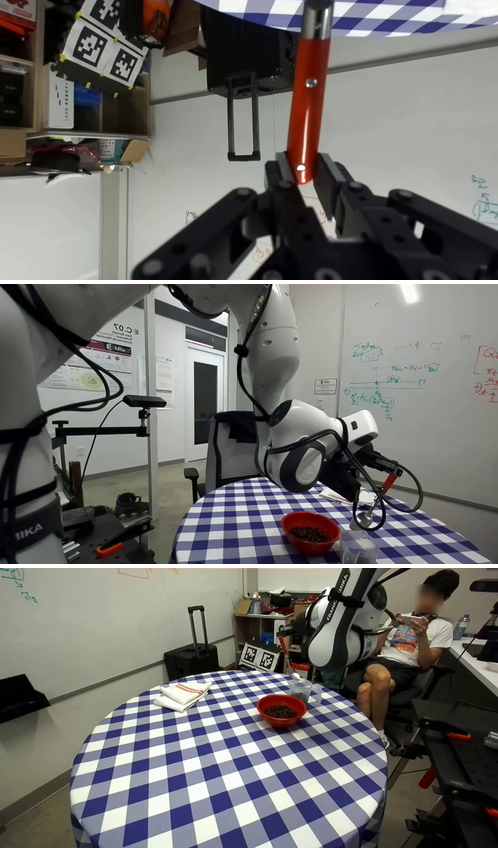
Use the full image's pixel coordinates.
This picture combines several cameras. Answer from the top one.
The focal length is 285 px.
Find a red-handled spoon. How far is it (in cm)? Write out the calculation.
Position in the image: (310, 97)
Edges: (293, 90), (324, 93)
Apparent size = √((324 - 293)² + (93 - 90)²) = 31 px
Actual size ≈ 1.6 cm
Distance = focal length × actual size / apparent size = 285 × 1.6 / 31 = 14.7 cm
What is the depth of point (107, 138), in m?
1.75
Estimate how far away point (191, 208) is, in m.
1.78
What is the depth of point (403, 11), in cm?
44.8
